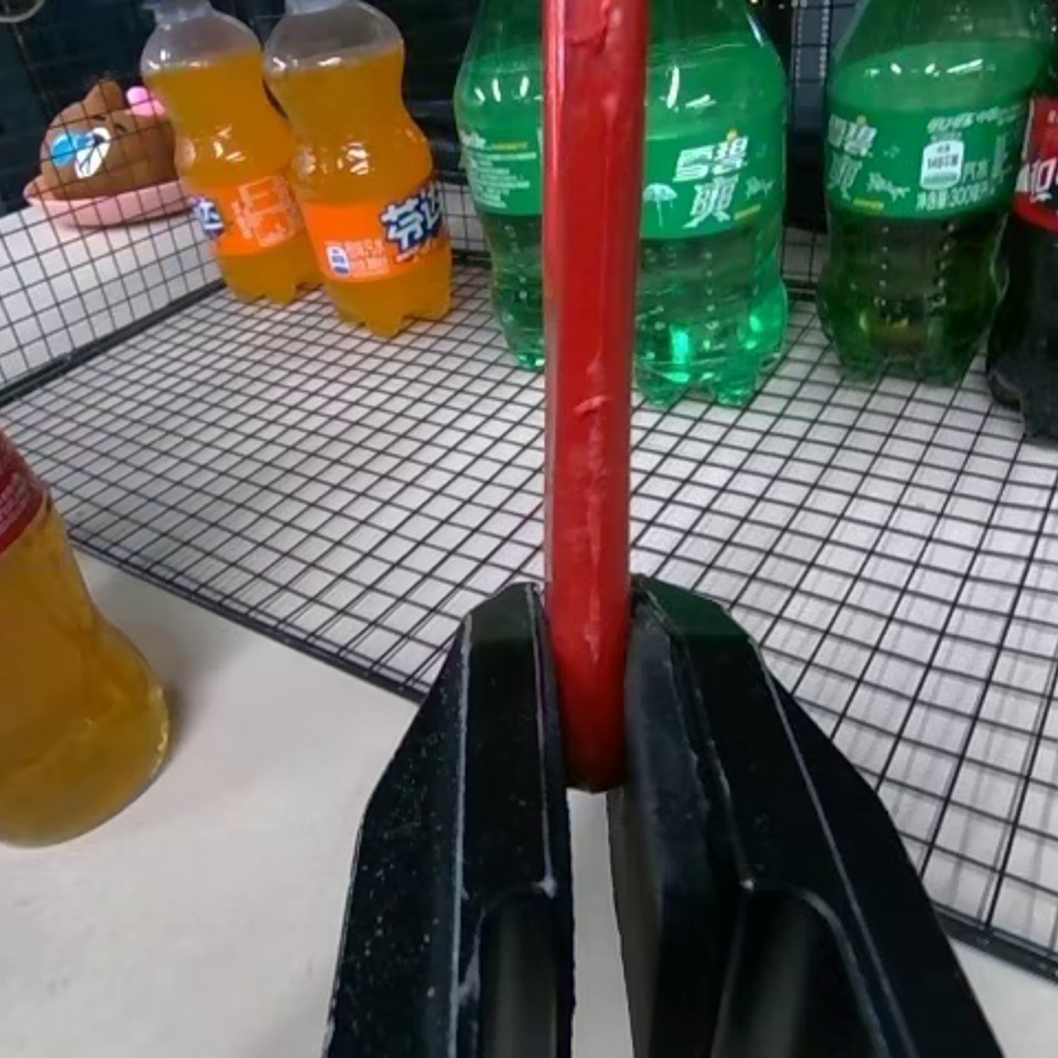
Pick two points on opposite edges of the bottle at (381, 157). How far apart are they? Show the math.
Physical size ≈ 5.7 cm
Endpoints: (297, 179), (429, 146)
Size in pixels = √((429 − 297)² + (179 − 146)²) = 136 px
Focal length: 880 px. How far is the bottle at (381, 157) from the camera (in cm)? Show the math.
Depth = focal length × physical size ÷ size in pixels = 880 × 5.7 ÷ 136 = 36.9 cm
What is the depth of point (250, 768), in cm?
21.9
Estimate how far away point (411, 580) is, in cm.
26.5
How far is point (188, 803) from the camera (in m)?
0.214
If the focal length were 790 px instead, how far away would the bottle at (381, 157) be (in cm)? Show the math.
Depth = focal length × physical size ÷ size in pixels = 790 × 5.7 ÷ 136 = 33.1 cm
